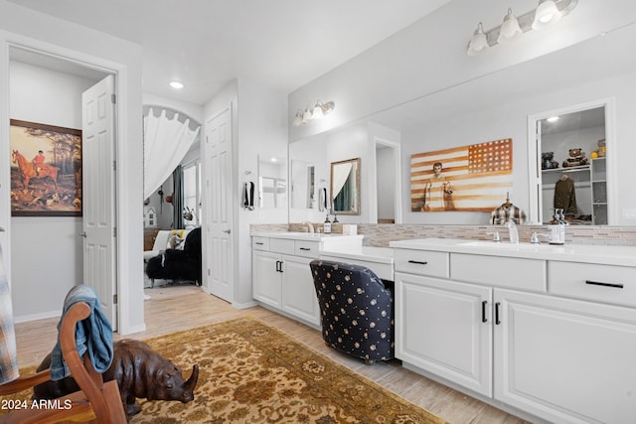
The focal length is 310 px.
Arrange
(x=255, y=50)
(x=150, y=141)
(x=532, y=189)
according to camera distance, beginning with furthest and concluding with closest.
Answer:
1. (x=150, y=141)
2. (x=255, y=50)
3. (x=532, y=189)

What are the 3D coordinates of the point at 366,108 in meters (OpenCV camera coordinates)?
(0.47, -1.00, 2.99)

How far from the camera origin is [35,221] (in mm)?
3250

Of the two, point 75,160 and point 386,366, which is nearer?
point 386,366

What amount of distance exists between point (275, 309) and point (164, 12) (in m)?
2.91

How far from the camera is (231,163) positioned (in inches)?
147

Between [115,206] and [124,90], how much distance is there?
3.51ft

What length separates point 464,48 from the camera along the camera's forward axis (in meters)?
2.23

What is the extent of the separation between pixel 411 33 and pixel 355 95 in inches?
29.6

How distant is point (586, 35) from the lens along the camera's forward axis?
67.1 inches

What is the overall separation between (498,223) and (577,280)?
82 cm

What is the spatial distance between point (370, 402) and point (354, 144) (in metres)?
2.28

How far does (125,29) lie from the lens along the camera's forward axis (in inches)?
106

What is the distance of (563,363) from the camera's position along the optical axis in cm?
139

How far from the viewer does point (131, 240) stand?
9.43 feet

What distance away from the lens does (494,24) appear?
2055mm

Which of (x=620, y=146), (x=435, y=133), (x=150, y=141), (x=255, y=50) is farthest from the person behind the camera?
(x=150, y=141)

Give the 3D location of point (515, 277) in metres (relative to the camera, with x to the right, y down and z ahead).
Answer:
(0.99, 0.33, 1.54)

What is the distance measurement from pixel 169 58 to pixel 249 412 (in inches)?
129

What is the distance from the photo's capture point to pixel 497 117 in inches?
84.5

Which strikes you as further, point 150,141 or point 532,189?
point 150,141

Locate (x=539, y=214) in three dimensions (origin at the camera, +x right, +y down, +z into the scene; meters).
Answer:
(1.41, 0.02, 1.97)

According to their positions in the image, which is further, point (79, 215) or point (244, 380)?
point (79, 215)
